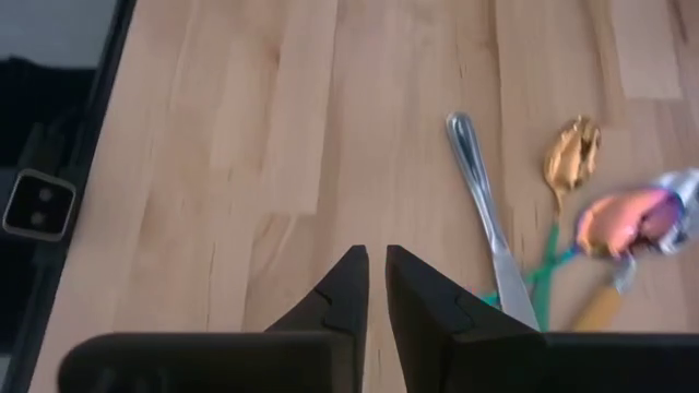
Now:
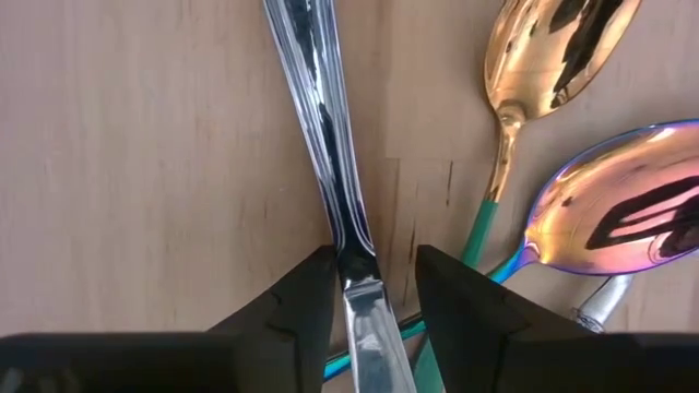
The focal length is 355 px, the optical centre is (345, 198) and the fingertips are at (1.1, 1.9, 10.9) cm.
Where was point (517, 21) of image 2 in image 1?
[554, 151]
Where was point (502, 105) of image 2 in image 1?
[555, 185]
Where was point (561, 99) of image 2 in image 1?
[579, 183]
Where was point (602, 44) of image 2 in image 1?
[588, 161]
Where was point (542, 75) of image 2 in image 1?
[569, 173]
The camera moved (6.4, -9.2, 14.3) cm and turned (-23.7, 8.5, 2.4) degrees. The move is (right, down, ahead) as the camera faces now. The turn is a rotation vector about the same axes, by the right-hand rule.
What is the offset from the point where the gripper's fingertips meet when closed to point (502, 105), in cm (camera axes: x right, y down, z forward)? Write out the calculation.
In image 1: (555, 185)
Lens distortion: small
Without the rotation = (555, 185) rotated by (23.7, -8.5, -2.4) degrees = (503, 25)
Shift in y = 25 - 105 = -80 px
Pixels from centre = 25 - 198 = -173 px
Depth = (focal length * move down - pixels from centre * move ahead) / shift = (355 * (-9.2) - (-173) * 14.3) / (-80) = (-3266 - (-2473.9)) / (-80) = -792.1 / (-80) = 9.9 cm
Right of the camera = (x - centre x) * depth / focal length = (502 - 345) * 9.9 / 355 = 4.4 cm
Down from the camera = (y - centre y) * depth / focal length = (105 - 198) * 9.9 / 355 = -2.6 cm
From the fingertips = (right, down, depth) - fingertips = (4.4, -2.6, 9.9) - (1.1, 1.9, 10.9) = (3.3, -4.5, -1.0) cm
Between the fingers? no
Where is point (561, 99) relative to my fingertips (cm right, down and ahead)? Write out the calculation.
In image 1: (579, 183)
Lens distortion: small
Without the rotation = (579, 183) rotated by (23.7, -8.5, -2.4) degrees = (526, 23)
Shift in y = 23 - 99 = -76 px
Pixels from centre = 23 - 198 = -175 px
Depth = (focal length * move down - pixels from centre * move ahead) / shift = (355 * (-9.2) - (-175) * 14.3) / (-76) = (-3266 - (-2502.5)) / (-76) = -763.5 / (-76) = 10.0 cm
Right of the camera = (x - centre x) * depth / focal length = (561 - 345) * 10.0 / 355 = 6.1 cm
Down from the camera = (y - centre y) * depth / focal length = (99 - 198) * 10.0 / 355 = -2.8 cm
From the fingertips = (right, down, depth) - fingertips = (6.1, -2.8, 10.0) - (1.1, 1.9, 10.9) = (5.0, -4.7, -0.9) cm
Between the fingers? no
